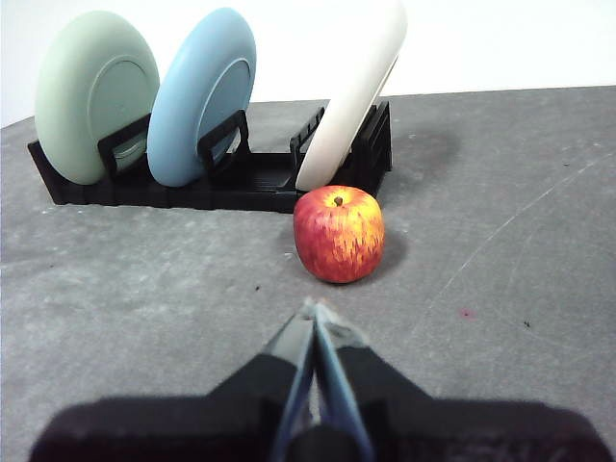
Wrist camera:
**To back the gripper away from the apple along the image's horizontal axis, should it move left or right?**
left

**Spatially speaking, is the plate @ x=208, y=82 on the right-hand side of the gripper? True or false?**
False.

**Does the apple need to move down or up in the image so that it reaches the plate @ x=208, y=82?**
up

